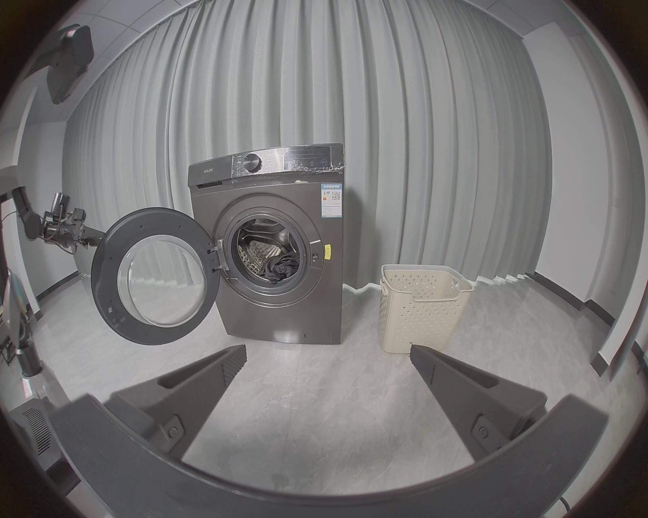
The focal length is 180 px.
Find the distance between the spot at pixel (431, 177) and the camera.
Options: 99.2 centimetres | 57.5 centimetres
99.2 centimetres
Find the distance between the spot at pixel (376, 187) and the camera.
Options: 107.1 centimetres | 234.1 centimetres | 1118.5 centimetres | 511.7 centimetres
107.1 centimetres
Find the distance between the spot at pixel (184, 196) and the camera.
Options: 58.0 centimetres | 106.5 centimetres
106.5 centimetres
Find the distance between the spot at pixel (265, 253) and the camera.
Options: 142.6 centimetres | 278.4 centimetres | 73.0 centimetres
73.0 centimetres
Find the distance between the spot at pixel (429, 217) and the camera.
Options: 234.0 centimetres | 109.9 centimetres
109.9 centimetres
Find the distance between the spot at pixel (315, 322) and the camera.
Options: 43.7 centimetres | 26.0 centimetres | 15.5 centimetres | 73.4 centimetres
73.4 centimetres
What depth would a depth sensor at the camera report for the spot at pixel (309, 172)?
Options: 190.6 centimetres | 51.5 centimetres | 123.2 centimetres | 79.7 centimetres
51.5 centimetres
